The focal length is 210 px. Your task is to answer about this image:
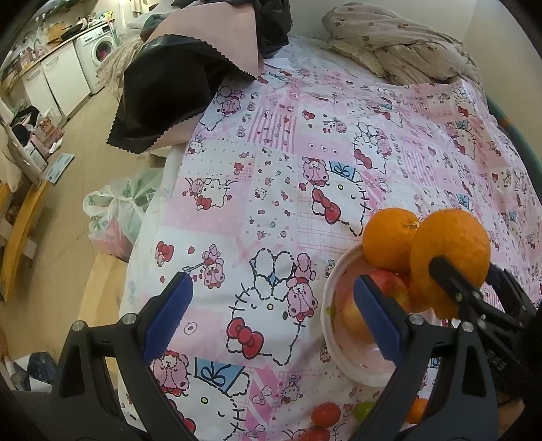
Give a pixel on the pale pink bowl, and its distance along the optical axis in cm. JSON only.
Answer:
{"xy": [330, 326], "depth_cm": 20.2}

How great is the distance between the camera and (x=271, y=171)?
0.309m

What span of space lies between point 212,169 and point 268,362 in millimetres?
268

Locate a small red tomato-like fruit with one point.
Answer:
(326, 414)

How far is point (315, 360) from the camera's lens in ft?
0.634

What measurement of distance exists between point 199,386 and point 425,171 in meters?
0.552

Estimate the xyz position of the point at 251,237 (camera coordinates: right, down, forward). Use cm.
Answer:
(-2.6, 2.5, 25.9)

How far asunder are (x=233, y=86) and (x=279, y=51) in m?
0.507

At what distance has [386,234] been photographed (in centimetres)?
20.4

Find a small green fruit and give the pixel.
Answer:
(364, 410)

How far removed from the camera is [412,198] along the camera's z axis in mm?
330

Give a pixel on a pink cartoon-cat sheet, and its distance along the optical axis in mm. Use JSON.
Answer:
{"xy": [271, 163], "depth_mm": 316}

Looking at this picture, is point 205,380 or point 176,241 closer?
point 205,380

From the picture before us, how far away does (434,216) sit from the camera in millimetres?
145

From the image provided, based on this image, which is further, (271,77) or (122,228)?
(122,228)

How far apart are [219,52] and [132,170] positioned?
2.708 feet

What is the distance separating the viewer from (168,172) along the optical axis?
11.64 inches

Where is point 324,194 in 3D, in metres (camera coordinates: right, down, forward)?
(0.077, -0.035, 0.306)

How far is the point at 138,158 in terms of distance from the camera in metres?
0.841

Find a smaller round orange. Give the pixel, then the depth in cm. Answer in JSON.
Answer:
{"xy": [390, 237], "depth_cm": 19.9}

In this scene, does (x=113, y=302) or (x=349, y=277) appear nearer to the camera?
(x=349, y=277)

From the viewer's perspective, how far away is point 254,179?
0.300 metres
